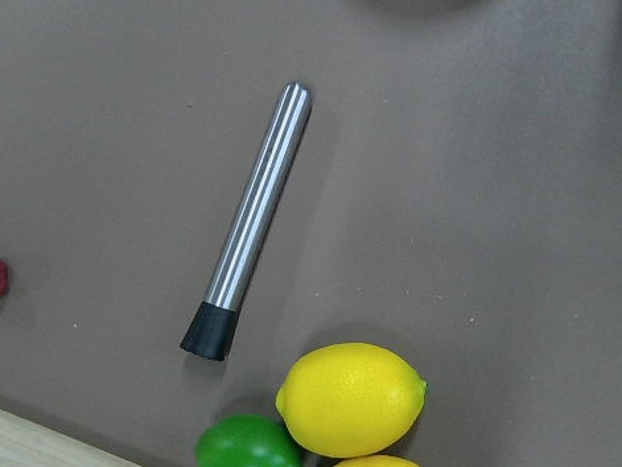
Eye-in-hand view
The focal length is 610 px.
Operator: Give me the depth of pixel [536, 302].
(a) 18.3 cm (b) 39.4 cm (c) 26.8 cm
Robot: b
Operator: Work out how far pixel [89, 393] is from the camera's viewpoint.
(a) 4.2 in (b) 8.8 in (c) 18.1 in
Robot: c
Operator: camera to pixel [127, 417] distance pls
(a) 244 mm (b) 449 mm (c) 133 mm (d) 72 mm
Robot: b
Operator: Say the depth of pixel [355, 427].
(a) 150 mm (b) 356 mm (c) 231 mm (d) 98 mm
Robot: b
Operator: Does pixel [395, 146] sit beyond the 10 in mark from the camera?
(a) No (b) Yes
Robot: b
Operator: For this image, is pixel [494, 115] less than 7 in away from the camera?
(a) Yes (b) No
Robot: b
